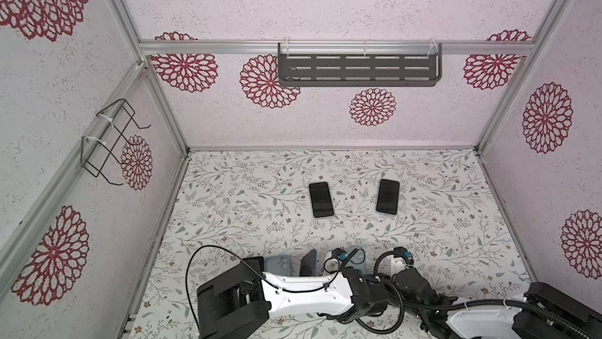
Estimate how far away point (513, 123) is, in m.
1.092
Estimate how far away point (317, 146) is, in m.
1.290
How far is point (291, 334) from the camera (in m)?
0.814
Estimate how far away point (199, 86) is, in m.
1.057
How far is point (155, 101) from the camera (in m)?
1.060
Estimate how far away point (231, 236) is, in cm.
99.8
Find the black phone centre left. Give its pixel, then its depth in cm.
(321, 202), 106.9 cm
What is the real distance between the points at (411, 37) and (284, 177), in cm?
62.0
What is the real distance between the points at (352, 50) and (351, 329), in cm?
79.2
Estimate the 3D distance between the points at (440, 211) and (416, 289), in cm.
46.0
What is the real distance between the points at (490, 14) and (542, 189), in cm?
54.2
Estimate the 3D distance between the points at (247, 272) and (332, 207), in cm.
61.4
